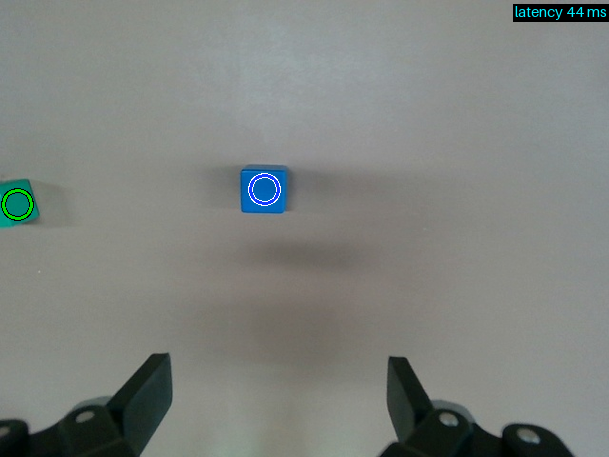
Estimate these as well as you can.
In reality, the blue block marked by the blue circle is 53 millimeters wide.
